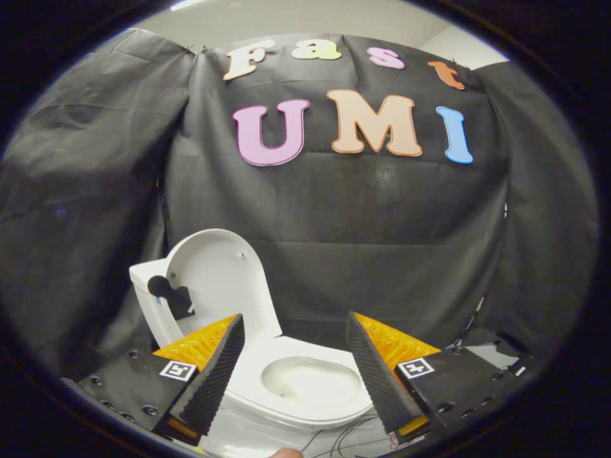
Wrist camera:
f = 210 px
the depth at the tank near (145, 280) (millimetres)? 302 mm
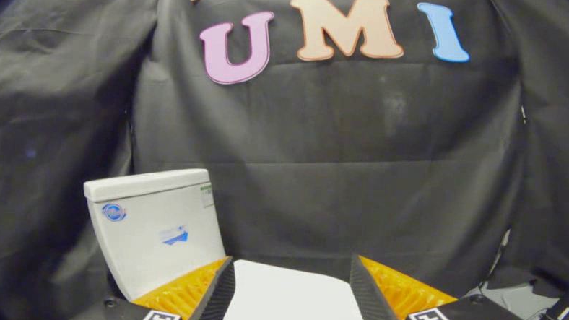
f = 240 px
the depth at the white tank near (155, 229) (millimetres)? 461 mm
